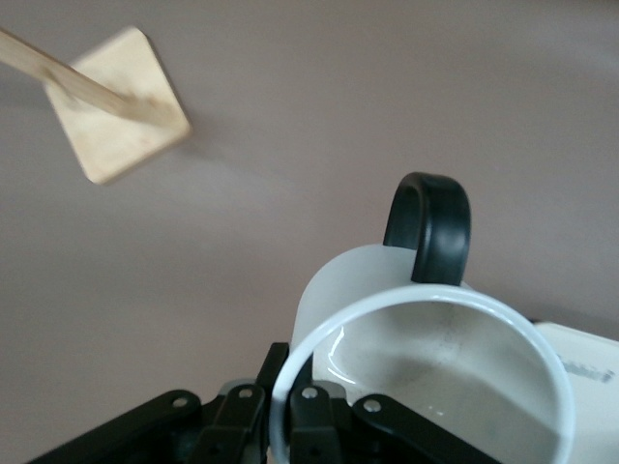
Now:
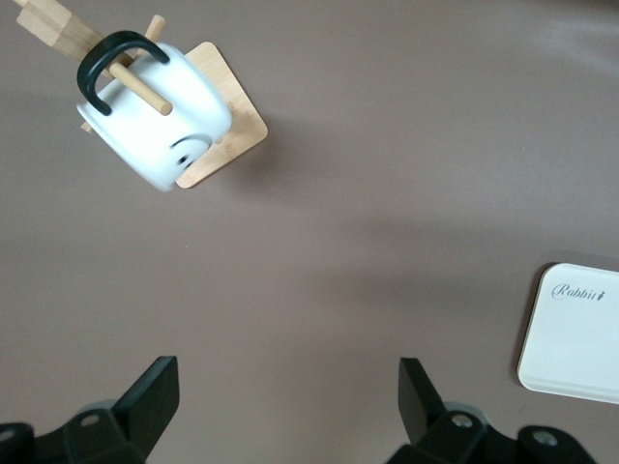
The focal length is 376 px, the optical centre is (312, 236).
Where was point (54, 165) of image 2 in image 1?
out of view
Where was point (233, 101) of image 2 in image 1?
[154, 92]
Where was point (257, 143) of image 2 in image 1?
[178, 139]
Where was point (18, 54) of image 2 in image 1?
out of view
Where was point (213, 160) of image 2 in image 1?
[127, 154]
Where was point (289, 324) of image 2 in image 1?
[191, 354]
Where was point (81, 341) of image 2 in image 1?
out of view
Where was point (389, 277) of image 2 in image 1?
hidden
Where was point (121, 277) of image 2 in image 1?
[20, 275]
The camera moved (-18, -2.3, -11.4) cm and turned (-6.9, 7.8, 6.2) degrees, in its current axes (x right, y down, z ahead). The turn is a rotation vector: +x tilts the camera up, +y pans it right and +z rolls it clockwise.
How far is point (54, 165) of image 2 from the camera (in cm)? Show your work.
Match in image 1: out of view, so can't triangulate
Depth by eye: about 56.8 cm
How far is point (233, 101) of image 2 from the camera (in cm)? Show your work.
Match in image 1: (154, 92)
Lens distortion: small
With the camera's turn undone = (154, 92) rotated by (6.9, -7.8, -6.2) degrees = (59, 48)
Shift in x = 59 - 233 = -174 px
Pixels from centre = 59 - 312 = -253 px
Depth = (focal length * move right - pixels from centre * move ahead) / shift = (376 * (-18) - (-253) * (-11.4)) / (-174) = (-6768 - 2884.2) / (-174) = -9652.2 / (-174) = 55.5 cm
